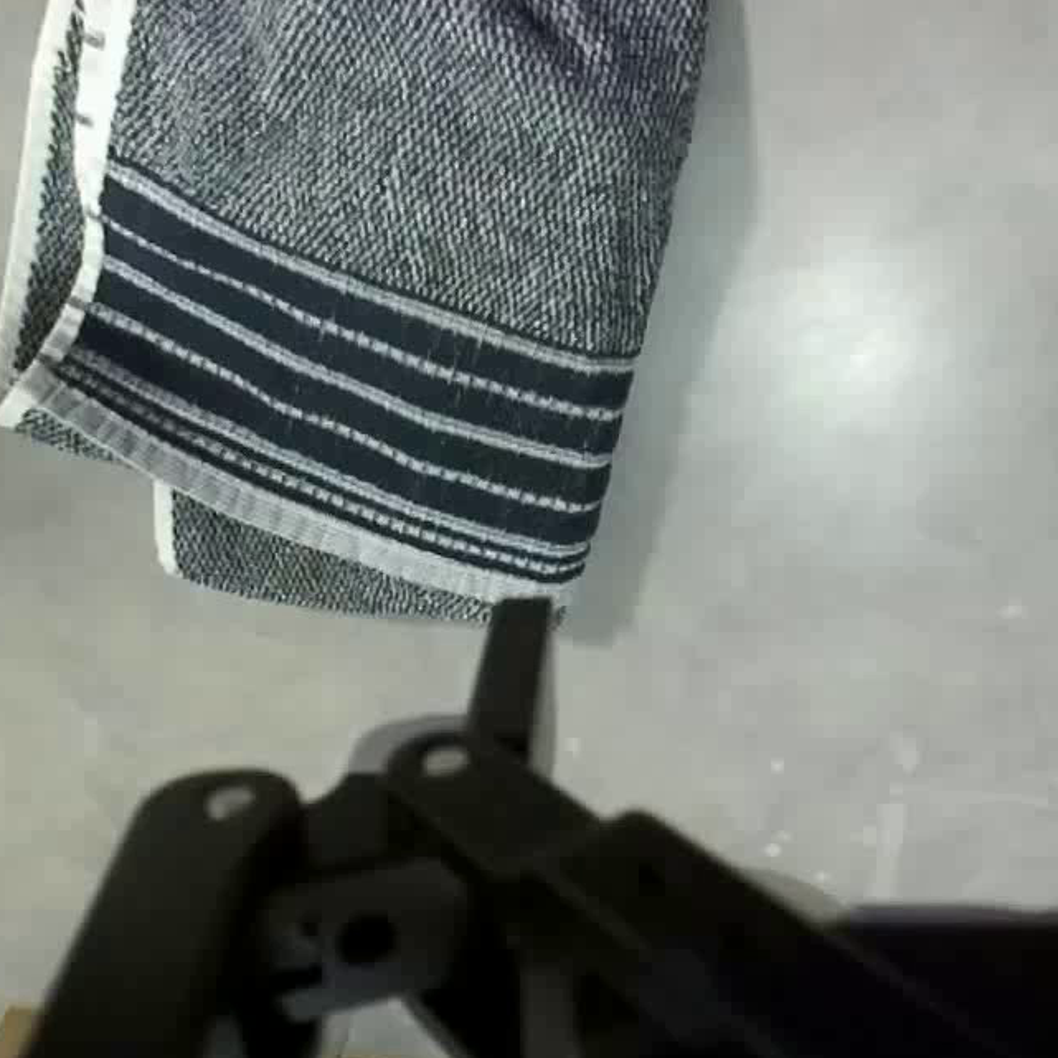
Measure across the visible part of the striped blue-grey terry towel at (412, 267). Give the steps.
Physical size ≈ 23.7 cm
Opposite edges: (17, 203), (648, 306)
Size in pixels = √((648 − 17)² + (306 − 203)²) = 639 px
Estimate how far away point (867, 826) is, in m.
0.582
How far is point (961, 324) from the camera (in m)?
0.447
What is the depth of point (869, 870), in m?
0.599
